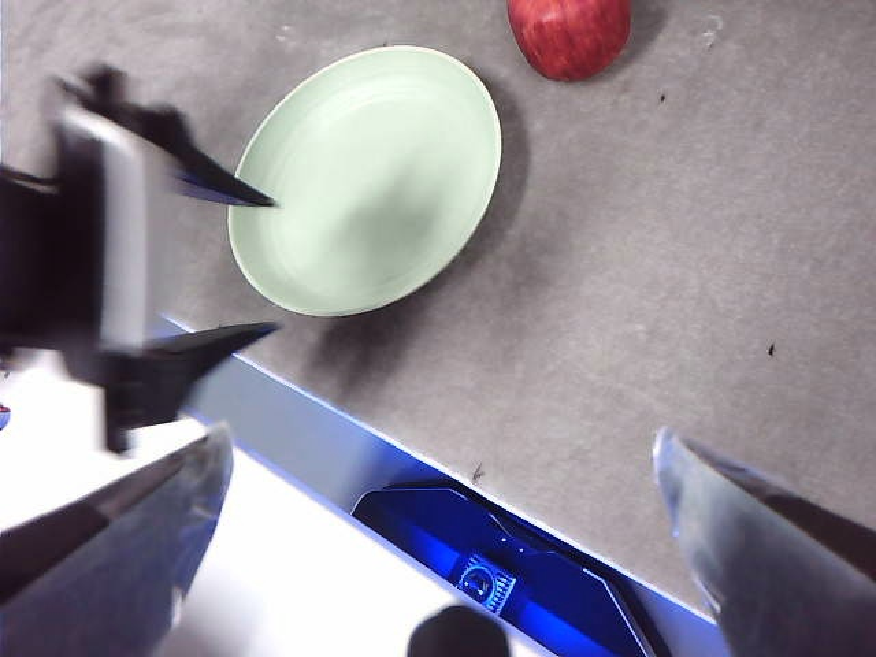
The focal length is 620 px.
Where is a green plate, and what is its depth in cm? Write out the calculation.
Pixel: (375, 158)
Edge pixels: (258, 289), (472, 74)
Apparent size = √((472 − 258)² + (289 − 74)²) = 303 px
Physical size ≈ 19.9 cm
Distance = focal length × physical size ÷ apparent size = 620 × 19.9 ÷ 303 = 40.7 cm
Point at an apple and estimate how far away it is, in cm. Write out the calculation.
Pixel: (570, 40)
Edge pixels: (516, 40), (626, 40)
Apparent size = 626 − 516 = 110 px
Physical size ≈ 6.5 cm
Distance = focal length × physical size ÷ apparent size = 620 × 6.5 ÷ 110 = 36.6 cm
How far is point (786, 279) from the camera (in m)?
0.317
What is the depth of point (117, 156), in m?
0.201
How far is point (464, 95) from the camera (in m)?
0.407
